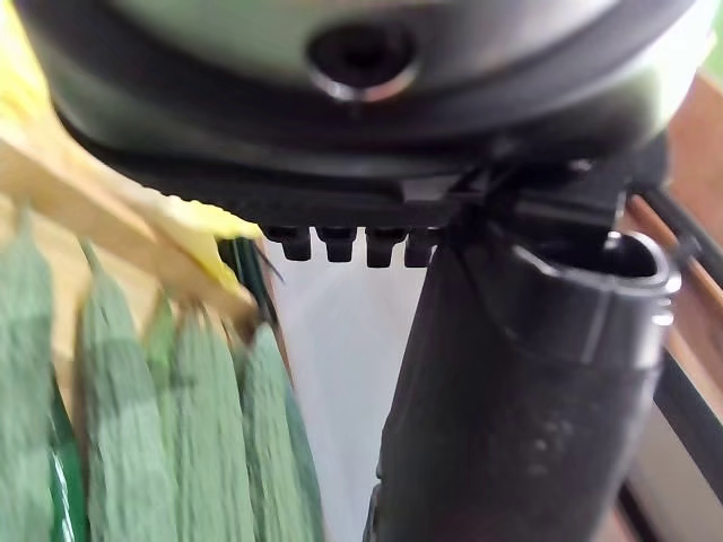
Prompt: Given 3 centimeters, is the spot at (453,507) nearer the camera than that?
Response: no

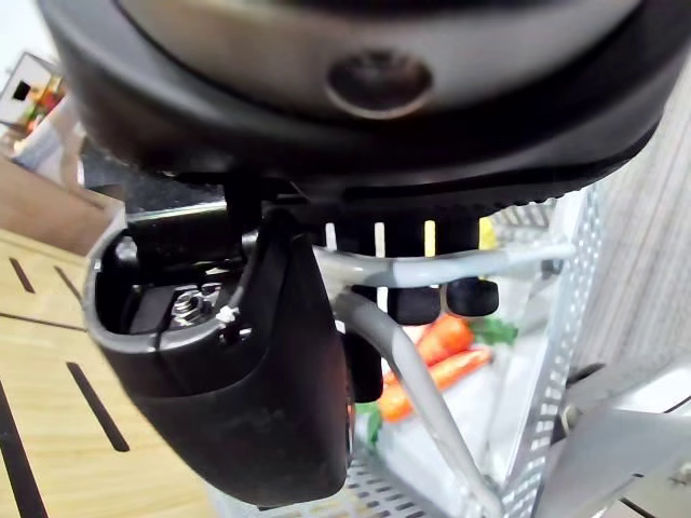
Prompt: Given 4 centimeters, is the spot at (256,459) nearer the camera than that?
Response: no

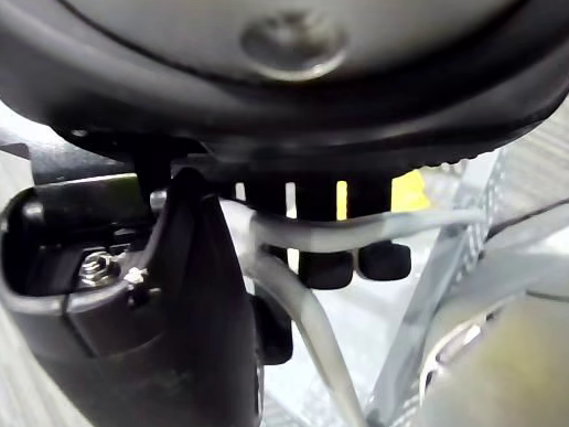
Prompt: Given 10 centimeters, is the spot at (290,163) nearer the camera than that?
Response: yes

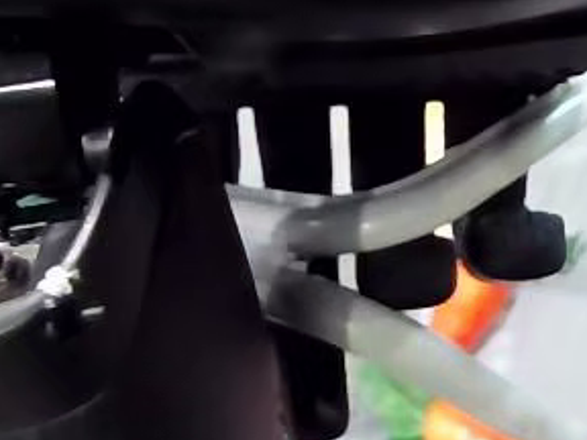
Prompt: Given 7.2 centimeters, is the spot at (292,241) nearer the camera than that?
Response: no

